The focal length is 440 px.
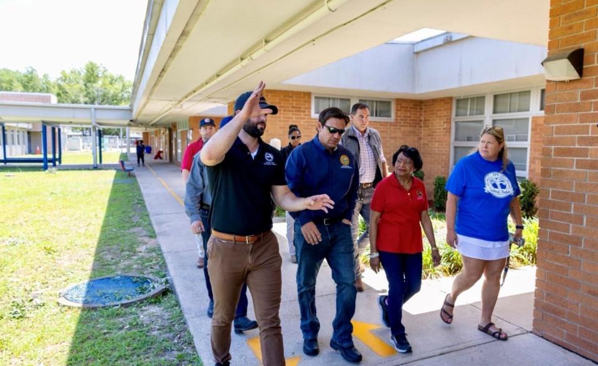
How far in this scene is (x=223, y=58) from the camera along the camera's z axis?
7.68 m

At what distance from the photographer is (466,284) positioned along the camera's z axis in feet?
13.1

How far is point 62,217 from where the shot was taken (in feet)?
33.9

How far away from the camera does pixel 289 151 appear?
17.7ft

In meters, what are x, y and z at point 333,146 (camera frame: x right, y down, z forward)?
(0.28, -0.29, 3.50)

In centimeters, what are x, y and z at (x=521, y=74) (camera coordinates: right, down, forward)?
(437, -213, 862)

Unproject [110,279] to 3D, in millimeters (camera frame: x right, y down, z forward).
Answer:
(-2482, 1264, 5777)

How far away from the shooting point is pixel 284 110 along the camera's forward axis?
11273 millimetres

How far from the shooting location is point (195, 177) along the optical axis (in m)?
4.17

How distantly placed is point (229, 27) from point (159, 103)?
11395 millimetres

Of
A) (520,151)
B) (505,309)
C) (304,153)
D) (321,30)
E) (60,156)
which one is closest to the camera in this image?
(304,153)

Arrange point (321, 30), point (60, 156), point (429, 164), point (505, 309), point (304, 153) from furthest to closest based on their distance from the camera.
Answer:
point (60, 156)
point (429, 164)
point (321, 30)
point (505, 309)
point (304, 153)

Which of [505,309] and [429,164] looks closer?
[505,309]

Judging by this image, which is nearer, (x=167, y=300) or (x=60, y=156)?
(x=167, y=300)

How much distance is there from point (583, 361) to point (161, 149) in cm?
4305

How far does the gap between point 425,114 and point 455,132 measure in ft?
4.03

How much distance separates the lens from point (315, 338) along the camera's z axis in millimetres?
3723

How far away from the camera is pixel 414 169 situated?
12.4 feet

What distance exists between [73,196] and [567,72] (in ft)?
46.4

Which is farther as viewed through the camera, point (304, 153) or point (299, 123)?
point (299, 123)

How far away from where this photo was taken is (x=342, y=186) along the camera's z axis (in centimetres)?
355

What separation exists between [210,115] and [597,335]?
1828cm

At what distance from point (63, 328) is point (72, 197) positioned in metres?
10.8
